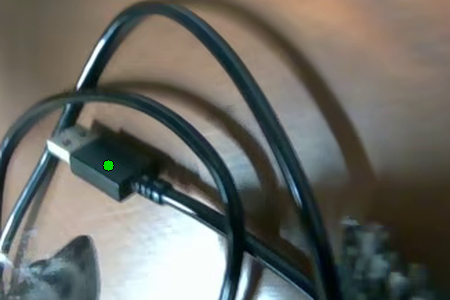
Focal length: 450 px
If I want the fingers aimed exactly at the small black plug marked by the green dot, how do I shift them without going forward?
left: 29 mm; up: 7 mm
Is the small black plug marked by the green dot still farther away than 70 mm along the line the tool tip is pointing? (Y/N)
N
